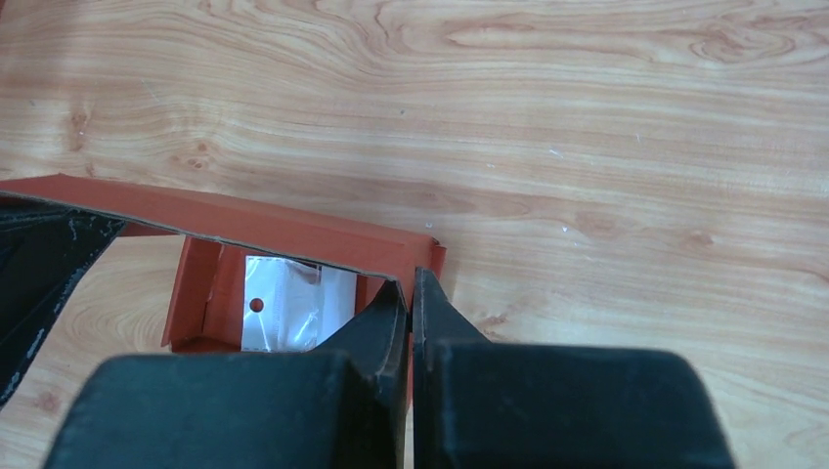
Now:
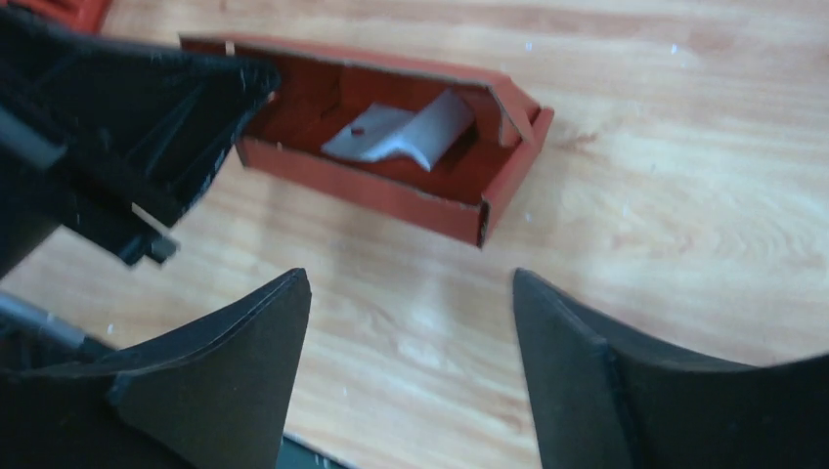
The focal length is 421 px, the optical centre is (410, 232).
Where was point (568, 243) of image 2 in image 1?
hidden
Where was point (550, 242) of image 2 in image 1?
hidden
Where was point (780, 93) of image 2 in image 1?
[659, 273]
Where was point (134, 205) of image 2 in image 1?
moved
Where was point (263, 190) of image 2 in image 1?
hidden
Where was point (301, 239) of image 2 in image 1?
hidden
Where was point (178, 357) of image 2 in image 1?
on the gripper
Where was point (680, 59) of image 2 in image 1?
[571, 239]
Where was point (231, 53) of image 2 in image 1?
moved
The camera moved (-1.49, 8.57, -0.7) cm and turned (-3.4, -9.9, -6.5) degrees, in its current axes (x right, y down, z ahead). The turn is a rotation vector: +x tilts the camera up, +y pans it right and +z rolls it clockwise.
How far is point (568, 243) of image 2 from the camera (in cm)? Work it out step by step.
In image 1: hidden, so can't triangulate
Depth by eye ≈ 20.9 cm
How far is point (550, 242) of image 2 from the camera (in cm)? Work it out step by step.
In image 1: hidden, so can't triangulate
Depth by eye ≈ 21.1 cm
